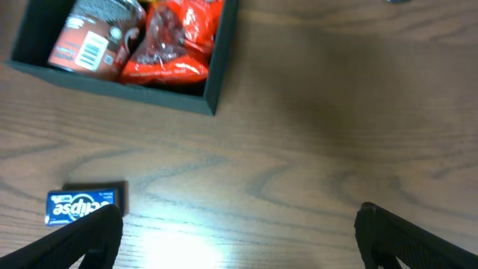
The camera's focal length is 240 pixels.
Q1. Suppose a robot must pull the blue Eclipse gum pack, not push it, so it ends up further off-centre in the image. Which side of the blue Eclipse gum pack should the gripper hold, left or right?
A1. left

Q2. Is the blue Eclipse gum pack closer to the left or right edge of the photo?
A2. left

